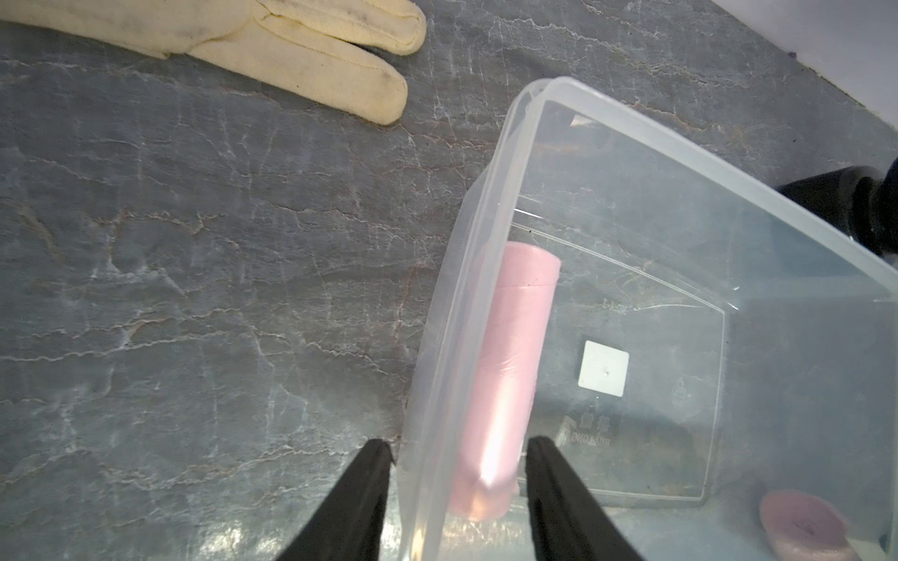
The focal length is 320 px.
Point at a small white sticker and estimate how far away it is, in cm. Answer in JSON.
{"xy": [603, 367], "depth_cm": 22.7}
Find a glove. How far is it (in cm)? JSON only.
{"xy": [276, 41], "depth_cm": 16.2}
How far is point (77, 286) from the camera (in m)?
0.140
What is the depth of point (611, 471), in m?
0.225
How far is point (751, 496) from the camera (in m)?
0.269
